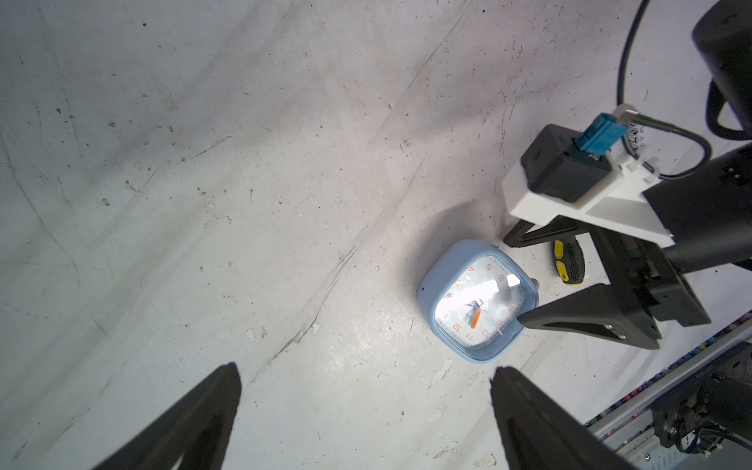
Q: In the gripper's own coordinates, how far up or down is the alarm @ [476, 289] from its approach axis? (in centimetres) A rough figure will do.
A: Move 6 centimetres down.
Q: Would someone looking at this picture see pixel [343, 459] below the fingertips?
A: Yes.
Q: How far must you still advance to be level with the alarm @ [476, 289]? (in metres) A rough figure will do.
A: It's 0.13 metres.
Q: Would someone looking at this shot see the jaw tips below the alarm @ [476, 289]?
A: Yes.
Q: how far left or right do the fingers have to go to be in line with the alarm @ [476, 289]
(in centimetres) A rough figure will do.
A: Approximately 10 centimetres right.
